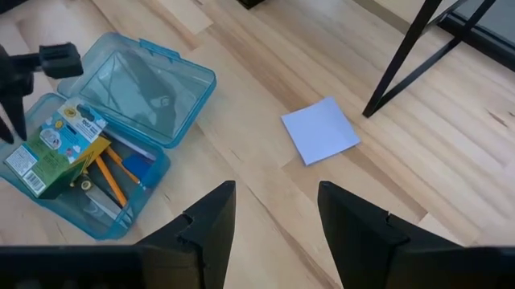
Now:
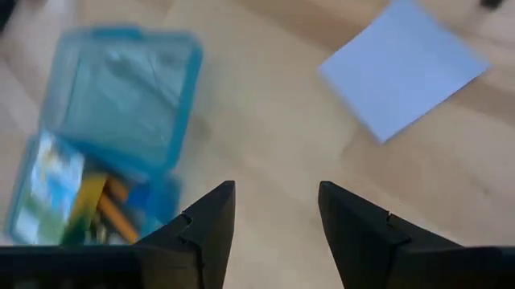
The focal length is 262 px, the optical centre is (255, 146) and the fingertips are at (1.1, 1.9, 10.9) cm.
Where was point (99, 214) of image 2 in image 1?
[89, 170]
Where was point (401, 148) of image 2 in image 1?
[314, 171]
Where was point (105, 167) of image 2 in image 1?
[110, 136]
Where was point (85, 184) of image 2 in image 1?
[96, 141]
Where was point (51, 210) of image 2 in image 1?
[56, 154]
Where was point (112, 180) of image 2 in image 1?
[110, 145]
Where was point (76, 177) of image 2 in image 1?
[92, 135]
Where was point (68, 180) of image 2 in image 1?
[84, 135]
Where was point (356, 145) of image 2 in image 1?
[292, 164]
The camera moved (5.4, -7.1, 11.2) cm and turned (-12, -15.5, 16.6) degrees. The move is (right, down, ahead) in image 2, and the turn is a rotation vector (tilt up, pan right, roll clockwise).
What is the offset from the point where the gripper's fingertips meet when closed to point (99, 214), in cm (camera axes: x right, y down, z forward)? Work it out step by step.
Match in image 1: (89, 170)
Lens distortion: small
Corrected for the turn = (89, 170) rotated by (12, 15.5, -16.6) degrees = (181, 147)
Parallax in x = 181 - 99 = 82 px
Pixels from centre = 181 - 255 = -74 px
Depth = (focal length · move right - pixels from centre · move ahead) / parallax = (262 · 5.4 - (-74) · 11.2) / 82 = (1414.8 - (-828.8)) / 82 = 2243.6 / 82 = 27.4 cm
Right of the camera ≈ -16.5 cm
Down from the camera ≈ 7.3 cm
Offset = (right, down, depth) - fingertips = (-16.5, 7.3, 27.4) - (1.1, 1.9, 10.9) = (-17.6, 5.4, 16.5) cm
Between the fingers? no
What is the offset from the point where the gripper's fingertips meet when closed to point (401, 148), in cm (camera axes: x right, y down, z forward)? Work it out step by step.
Match in image 1: (314, 171)
Lens distortion: small
Corrected for the turn = (314, 171) rotated by (12, 15.5, -16.6) degrees = (393, 85)
Parallax in y = 85 - 148 = -63 px
Pixels from centre = 85 - 146 = -61 px
Depth = (focal length · move down - pixels from centre · move ahead) / parallax = (262 · (-7.1) - (-61) · 11.2) / (-63) = (-1860.2 - (-683.2)) / (-63) = -1177 / (-63) = 18.7 cm
Right of the camera = (x - centre x) · depth / focal length = (401 - 255) · 18.7 / 262 = 10.4 cm
Down from the camera = (y - centre y) · depth / focal length = (148 - 146) · 18.7 / 262 = 0.1 cm
Offset = (right, down, depth) - fingertips = (10.4, 0.1, 18.7) - (1.1, 1.9, 10.9) = (9.3, -1.8, 7.8) cm
Between the fingers? no
